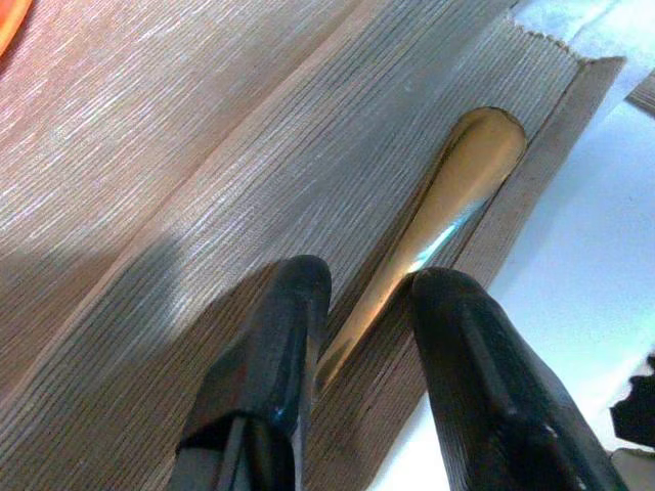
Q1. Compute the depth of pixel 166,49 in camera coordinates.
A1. 4.9 in

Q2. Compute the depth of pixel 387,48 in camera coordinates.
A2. 4.2 in

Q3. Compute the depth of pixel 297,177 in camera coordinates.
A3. 4.0 in

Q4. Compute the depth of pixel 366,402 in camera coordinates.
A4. 3.8 in

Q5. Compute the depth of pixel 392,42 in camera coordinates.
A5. 4.2 in

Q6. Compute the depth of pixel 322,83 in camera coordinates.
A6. 4.1 in

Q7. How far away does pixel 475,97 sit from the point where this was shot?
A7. 4.6 in

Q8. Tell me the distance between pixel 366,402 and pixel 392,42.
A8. 3.5 in

